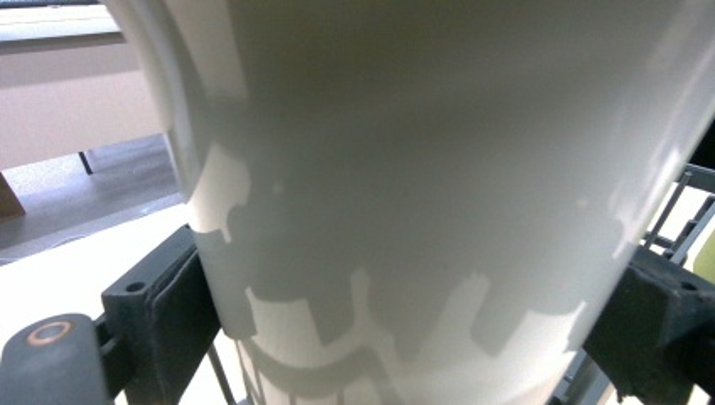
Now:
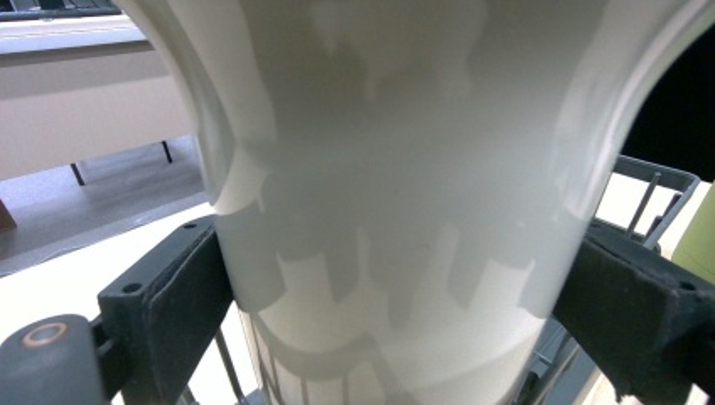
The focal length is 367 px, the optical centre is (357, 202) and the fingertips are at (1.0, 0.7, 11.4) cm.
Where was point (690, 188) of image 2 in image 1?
out of view
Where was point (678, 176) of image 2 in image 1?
[712, 176]
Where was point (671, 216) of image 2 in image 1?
[706, 221]
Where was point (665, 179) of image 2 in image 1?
[696, 180]
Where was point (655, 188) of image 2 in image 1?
[684, 189]
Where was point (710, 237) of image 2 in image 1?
out of view
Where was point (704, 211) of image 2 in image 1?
out of view
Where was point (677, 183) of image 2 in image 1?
[710, 184]
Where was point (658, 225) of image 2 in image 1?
[692, 230]
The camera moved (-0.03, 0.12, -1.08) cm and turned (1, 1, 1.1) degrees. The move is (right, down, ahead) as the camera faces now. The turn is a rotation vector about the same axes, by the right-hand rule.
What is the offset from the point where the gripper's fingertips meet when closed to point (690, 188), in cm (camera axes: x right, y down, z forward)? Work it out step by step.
Same point in image 1: out of view, so can't triangulate
Depth ≈ 16.6 cm
Right of the camera ≈ 15.2 cm
Down from the camera ≈ -0.7 cm
Offset = (right, down, depth) − fingertips = (15.2, -0.7, 16.6) − (1.0, 0.7, 11.4) = (14.2, -1.4, 5.2) cm
Would the fingertips close on that exact spot? no
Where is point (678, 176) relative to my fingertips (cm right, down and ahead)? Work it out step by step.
Same point in image 1: (712, 176)
Lens distortion: small
Without the rotation = (712, 176) rotated by (-1, -1, -1.1) degrees = (699, 176)
Parallax in x = 699 − 678 = 21 px
Pixels from centre = 699 − 357 = 342 px
Depth = (focal length × move right − pixels from centre × move ahead) ÷ parallax = (367 × (-0.03) − 342 × (-1.08)) ÷ 21 = (-11.01 − (-369.36)) ÷ 21 = 358.35 ÷ 21 = 17.1 cm
Right of the camera = (x − centre x) × depth ÷ focal length = (678 − 357) × 17.1 ÷ 367 = 15.0 cm
Down from the camera = (y − centre y) × depth ÷ focal length = (176 − 202) × 17.1 ÷ 367 = -1.2 cm
Offset = (right, down, depth) − fingertips = (15.0, -1.2, 17.1) − (1.0, 0.7, 11.4) = (14.0, -1.9, 5.7) cm
Would the fingertips close on that exact spot? no
